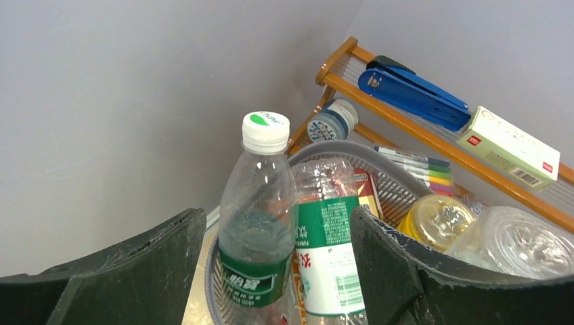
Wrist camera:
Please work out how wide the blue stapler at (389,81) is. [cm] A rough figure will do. 5 cm
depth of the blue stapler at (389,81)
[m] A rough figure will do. 0.39 m
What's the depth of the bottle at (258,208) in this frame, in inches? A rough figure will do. 9 in
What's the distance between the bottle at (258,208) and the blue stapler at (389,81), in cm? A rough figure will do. 27 cm
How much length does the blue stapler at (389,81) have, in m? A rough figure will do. 0.15 m
